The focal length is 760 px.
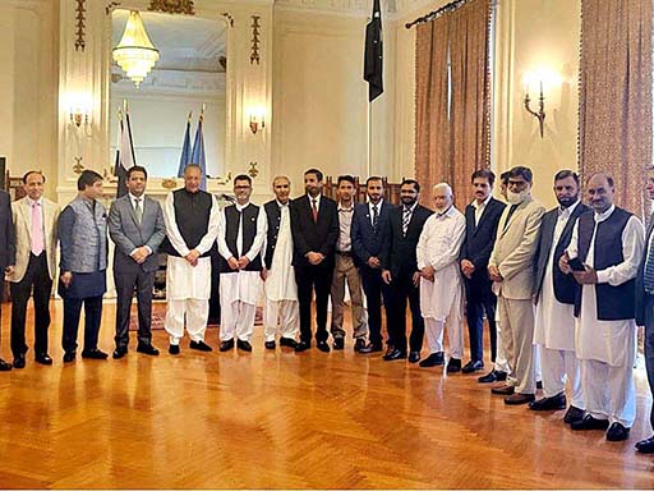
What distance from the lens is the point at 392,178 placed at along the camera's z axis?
10.6m

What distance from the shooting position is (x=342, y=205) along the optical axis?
664cm

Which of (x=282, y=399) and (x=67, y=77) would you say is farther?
(x=67, y=77)

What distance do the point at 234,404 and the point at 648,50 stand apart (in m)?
4.15

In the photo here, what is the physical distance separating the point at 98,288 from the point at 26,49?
5012 millimetres

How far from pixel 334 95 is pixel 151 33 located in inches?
102

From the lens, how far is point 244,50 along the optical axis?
1013 cm

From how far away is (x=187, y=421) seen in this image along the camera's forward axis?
440cm

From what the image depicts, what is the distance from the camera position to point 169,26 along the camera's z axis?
32.7 feet

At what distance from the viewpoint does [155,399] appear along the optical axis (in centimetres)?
489

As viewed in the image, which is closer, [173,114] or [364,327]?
[364,327]

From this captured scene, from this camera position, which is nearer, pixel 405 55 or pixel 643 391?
pixel 643 391

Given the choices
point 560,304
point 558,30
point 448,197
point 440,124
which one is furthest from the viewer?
point 440,124

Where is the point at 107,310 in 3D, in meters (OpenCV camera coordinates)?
(-2.63, 0.77, 9.17)

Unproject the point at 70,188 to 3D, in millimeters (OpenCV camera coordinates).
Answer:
(-3211, -714, 9591)

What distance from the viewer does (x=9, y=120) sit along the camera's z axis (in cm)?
956

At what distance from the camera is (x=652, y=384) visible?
3.91 meters

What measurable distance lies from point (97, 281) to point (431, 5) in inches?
229

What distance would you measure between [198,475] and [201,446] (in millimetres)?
418

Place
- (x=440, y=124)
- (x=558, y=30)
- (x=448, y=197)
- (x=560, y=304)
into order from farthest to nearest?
(x=440, y=124) > (x=558, y=30) > (x=448, y=197) > (x=560, y=304)

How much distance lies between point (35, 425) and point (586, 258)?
3.26 metres

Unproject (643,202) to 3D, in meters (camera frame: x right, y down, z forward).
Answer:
(2.47, -0.33, 5.84)

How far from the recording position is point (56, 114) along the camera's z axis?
9816 millimetres
